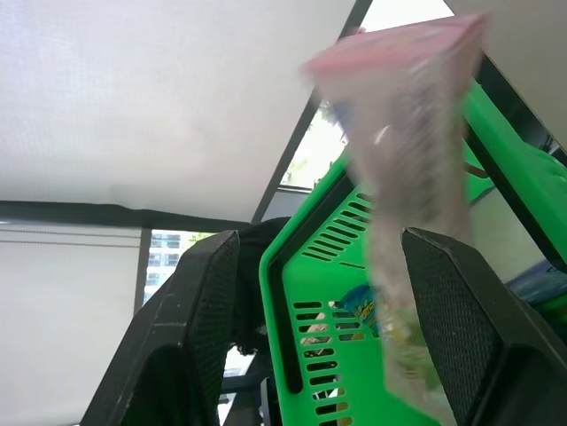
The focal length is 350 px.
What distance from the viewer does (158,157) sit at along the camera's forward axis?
806 millimetres

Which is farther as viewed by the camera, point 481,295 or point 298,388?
point 298,388

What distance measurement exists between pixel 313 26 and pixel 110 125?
44.1 centimetres

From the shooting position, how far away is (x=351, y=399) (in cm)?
34.5

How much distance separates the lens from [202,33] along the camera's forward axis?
0.575m

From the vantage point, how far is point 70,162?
780 mm

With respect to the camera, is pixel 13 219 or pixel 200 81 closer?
pixel 200 81

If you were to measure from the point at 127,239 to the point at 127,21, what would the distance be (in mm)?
653

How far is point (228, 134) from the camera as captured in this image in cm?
77.0

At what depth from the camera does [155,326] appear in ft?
0.207

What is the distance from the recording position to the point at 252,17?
0.563m

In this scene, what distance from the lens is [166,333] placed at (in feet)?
0.201

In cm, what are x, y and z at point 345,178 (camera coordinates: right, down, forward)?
(5.1, -3.0, 29.2)

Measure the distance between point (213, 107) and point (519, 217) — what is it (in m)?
0.643

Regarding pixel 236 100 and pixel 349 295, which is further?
pixel 236 100

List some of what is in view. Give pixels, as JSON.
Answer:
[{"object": "pink packet", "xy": [403, 203]}]

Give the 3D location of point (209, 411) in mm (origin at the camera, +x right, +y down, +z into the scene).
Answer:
(-15, 39, 69)

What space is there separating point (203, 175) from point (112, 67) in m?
0.334
